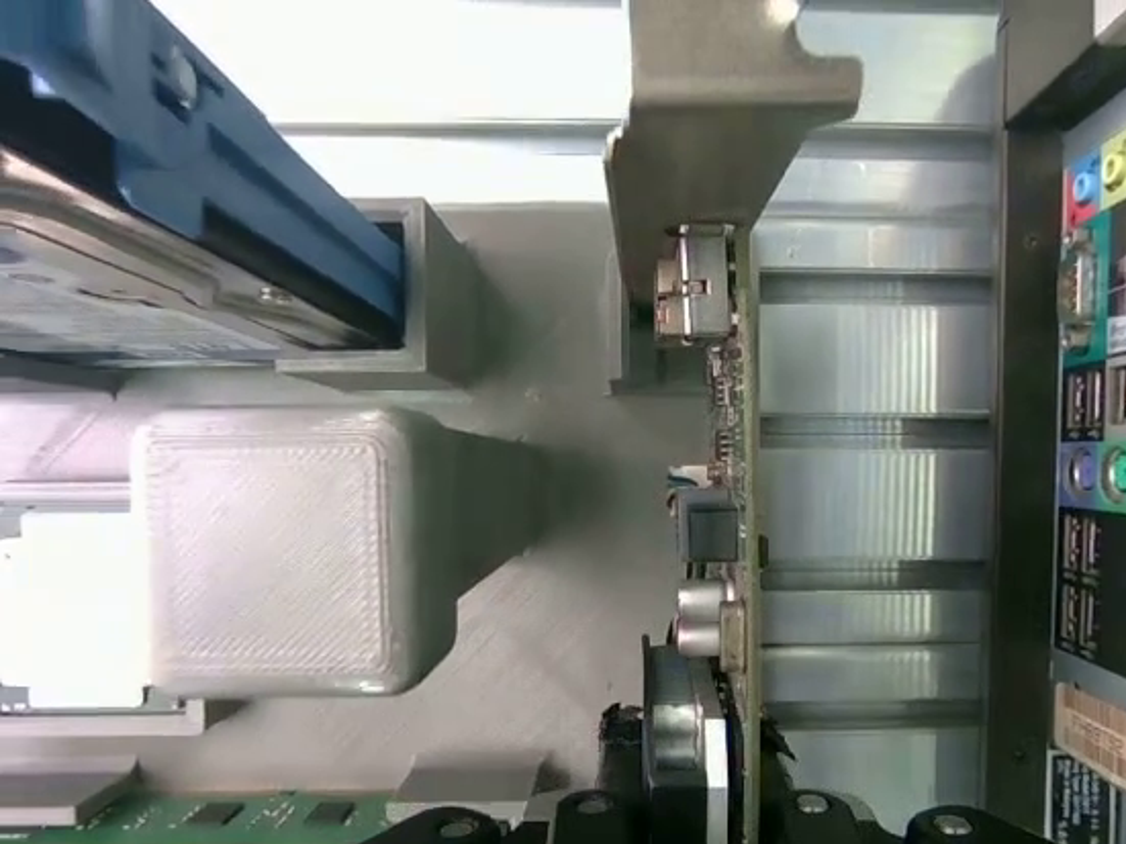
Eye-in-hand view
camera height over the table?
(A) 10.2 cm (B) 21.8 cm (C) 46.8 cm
(B) 21.8 cm
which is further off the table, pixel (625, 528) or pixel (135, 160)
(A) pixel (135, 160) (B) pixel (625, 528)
(A) pixel (135, 160)
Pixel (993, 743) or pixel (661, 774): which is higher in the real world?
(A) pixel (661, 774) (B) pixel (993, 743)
(A) pixel (661, 774)
